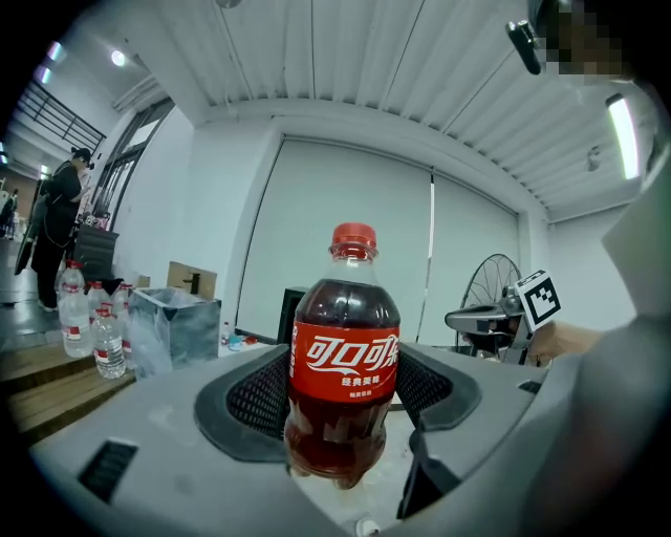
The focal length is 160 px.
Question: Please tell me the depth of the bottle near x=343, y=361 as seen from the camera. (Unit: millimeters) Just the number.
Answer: 64

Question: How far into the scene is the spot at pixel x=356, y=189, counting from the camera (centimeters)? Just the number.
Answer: 141.4

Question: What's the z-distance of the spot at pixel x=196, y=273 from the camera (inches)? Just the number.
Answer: 39.9

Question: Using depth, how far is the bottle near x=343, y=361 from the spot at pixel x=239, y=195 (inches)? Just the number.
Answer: 58.6

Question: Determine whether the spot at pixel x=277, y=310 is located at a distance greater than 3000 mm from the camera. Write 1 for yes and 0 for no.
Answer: 0

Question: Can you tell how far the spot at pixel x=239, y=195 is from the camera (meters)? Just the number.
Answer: 1.131

